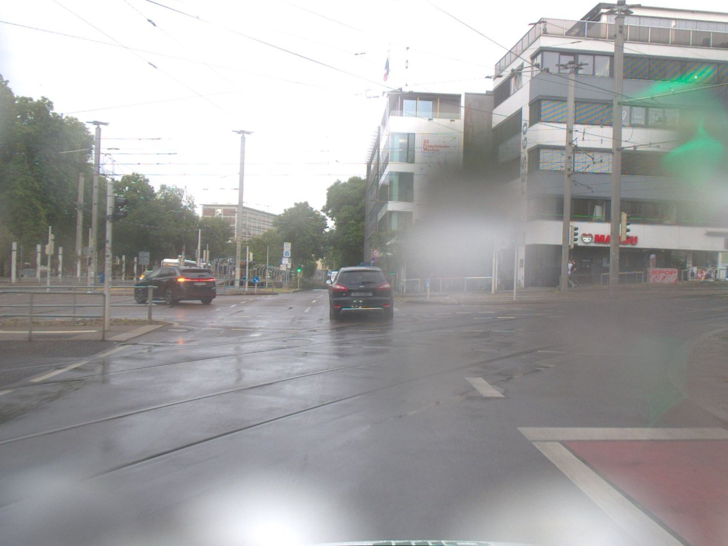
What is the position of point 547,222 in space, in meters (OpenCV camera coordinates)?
(12.19, -3.17, 48.38)

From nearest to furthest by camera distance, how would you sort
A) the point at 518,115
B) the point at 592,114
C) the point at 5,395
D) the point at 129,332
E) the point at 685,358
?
the point at 5,395 → the point at 685,358 → the point at 129,332 → the point at 592,114 → the point at 518,115

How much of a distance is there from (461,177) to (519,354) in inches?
1932

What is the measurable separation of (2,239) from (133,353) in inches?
2703

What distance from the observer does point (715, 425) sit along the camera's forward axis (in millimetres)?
7404

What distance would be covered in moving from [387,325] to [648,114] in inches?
1440

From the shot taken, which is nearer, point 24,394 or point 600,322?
point 24,394

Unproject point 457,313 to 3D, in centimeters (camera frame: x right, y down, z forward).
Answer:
(286, 119, 2235)

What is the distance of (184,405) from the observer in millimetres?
8293

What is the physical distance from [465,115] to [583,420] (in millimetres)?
56185

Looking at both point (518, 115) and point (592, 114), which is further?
point (518, 115)

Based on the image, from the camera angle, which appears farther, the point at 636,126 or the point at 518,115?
the point at 518,115

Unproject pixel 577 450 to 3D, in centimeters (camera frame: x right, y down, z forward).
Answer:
(192, 152, 654)

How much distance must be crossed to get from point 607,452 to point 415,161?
5538 centimetres

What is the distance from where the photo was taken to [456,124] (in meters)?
60.9

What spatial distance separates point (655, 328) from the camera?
17.4 m

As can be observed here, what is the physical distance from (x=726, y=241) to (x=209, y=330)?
43.0 m

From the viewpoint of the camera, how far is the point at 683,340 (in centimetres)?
1536

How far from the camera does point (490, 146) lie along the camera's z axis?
62.0 metres

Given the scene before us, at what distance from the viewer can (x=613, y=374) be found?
1077 cm

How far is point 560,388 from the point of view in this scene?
9534mm

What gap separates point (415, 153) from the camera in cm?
6071

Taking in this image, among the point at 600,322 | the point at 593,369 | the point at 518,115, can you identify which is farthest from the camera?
the point at 518,115
